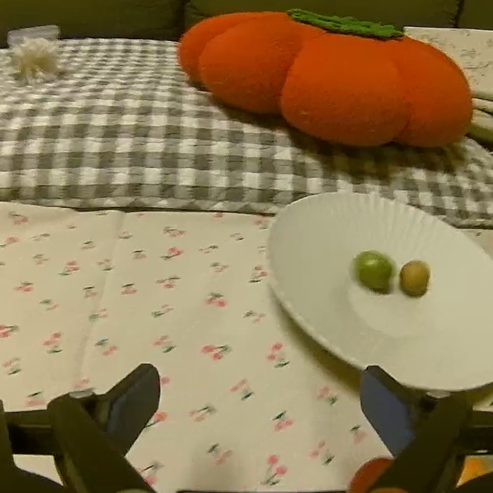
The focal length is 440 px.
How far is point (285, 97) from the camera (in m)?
0.390
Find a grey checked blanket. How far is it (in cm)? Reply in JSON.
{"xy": [121, 131], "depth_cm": 39.4}
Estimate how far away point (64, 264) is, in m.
0.329
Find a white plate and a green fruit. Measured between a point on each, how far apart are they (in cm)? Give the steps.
White plate: at (456, 337), depth ~ 30.3 cm
Green fruit: at (371, 266), depth ~ 33.1 cm
Offset in the image plane ~ 8.2 cm
Depth offset = 33.1 - 30.3 = 2.8 cm
Distance = sqrt(offset in the image plane**2 + depth offset**2) = sqrt(8.2**2 + 2.8**2) = 8.7 cm
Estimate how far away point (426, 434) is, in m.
0.080
